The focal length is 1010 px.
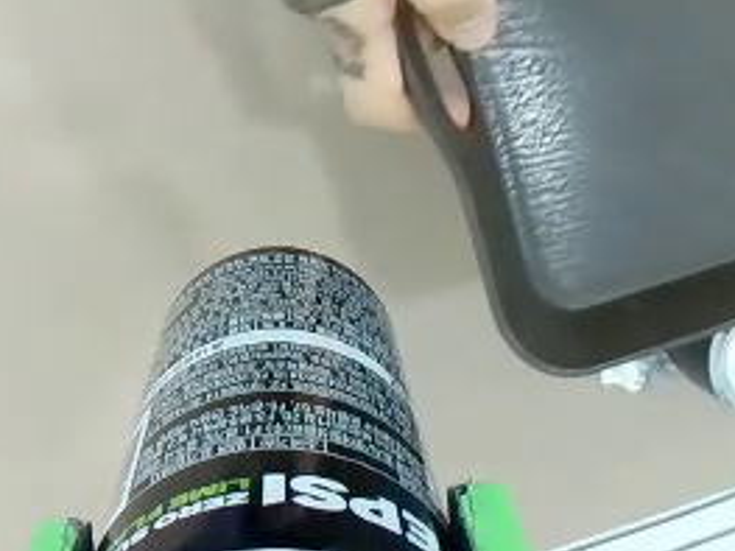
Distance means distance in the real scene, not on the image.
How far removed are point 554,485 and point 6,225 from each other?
35.8 cm

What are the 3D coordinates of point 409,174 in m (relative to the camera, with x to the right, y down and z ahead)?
(0.024, -0.056, 0.566)

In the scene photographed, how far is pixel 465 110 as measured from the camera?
0.370 metres

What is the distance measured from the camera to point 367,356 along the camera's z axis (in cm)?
17.1

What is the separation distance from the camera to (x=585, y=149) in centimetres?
39.4

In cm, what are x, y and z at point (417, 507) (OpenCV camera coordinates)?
(0.7, 3.1, 13.1)

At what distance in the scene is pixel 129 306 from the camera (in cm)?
56.4

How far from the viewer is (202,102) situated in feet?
1.809

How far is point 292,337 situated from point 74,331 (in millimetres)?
426

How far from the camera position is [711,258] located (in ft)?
1.331

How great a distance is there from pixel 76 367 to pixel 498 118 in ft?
0.994

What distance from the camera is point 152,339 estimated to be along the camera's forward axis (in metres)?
0.569

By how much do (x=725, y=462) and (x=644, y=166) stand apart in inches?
11.41

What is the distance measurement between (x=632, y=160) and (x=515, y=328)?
87mm

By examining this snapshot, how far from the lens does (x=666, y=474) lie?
1.987 feet

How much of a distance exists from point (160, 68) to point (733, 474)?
0.428m

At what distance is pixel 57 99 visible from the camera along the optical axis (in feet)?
1.787

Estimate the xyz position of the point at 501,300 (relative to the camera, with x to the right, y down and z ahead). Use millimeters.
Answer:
(49, 9, 370)
